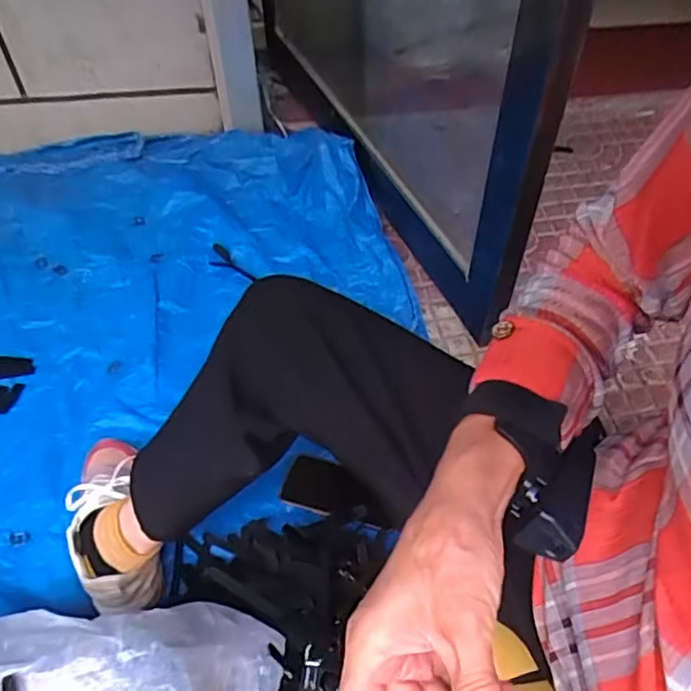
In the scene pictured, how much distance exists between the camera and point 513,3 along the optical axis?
1.54 meters

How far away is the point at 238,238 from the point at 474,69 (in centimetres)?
78.6

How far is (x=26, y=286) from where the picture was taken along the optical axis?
1.11 m

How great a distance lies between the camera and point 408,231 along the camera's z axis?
1062 millimetres

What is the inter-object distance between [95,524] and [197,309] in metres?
0.44

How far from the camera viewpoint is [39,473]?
0.89m

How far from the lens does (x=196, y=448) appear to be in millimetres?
564

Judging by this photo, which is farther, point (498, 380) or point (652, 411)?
point (652, 411)

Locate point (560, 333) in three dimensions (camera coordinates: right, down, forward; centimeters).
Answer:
(11.8, -0.6, 33.4)

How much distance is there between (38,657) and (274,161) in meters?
1.00

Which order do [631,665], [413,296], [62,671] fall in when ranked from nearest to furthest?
[631,665] < [62,671] < [413,296]

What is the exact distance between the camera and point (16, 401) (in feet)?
3.14

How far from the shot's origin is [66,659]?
1.585ft

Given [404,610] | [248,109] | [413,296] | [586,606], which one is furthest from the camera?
[248,109]

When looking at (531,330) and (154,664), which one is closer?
(531,330)

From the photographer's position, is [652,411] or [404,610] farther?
[652,411]

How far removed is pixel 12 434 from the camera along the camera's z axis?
3.015ft

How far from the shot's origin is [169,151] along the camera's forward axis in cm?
129.7

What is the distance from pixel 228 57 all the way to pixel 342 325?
0.95 meters

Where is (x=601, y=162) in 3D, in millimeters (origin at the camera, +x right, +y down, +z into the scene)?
(588, -417, 1422)

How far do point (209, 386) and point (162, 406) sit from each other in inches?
16.10

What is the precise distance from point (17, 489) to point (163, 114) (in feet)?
2.66

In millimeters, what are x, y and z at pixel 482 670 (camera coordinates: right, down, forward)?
(55, 131, 237)
